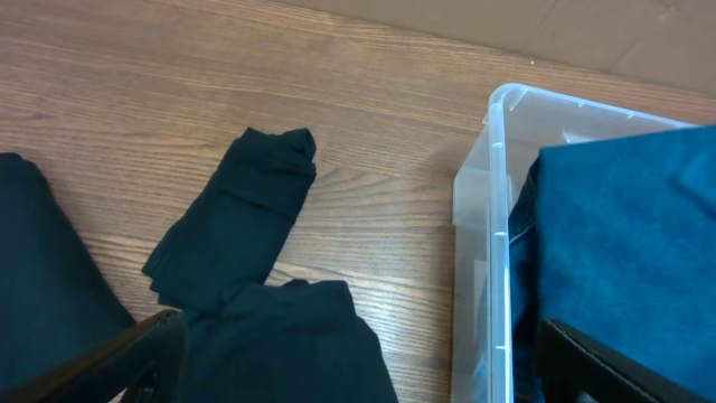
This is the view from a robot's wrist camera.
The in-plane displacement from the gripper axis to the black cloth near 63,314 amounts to 9.0 in left and 5.1 in down.
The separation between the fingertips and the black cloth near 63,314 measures 11.8 in.
